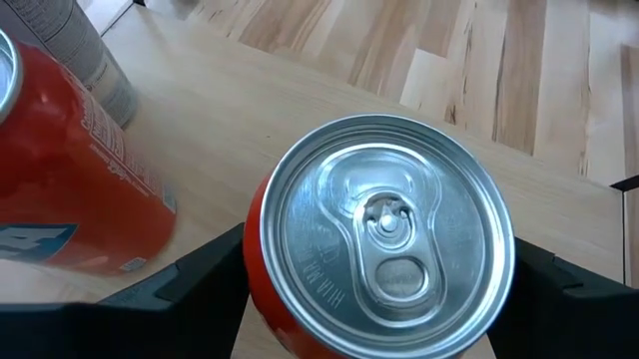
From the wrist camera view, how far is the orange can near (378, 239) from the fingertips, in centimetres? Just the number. 3.4
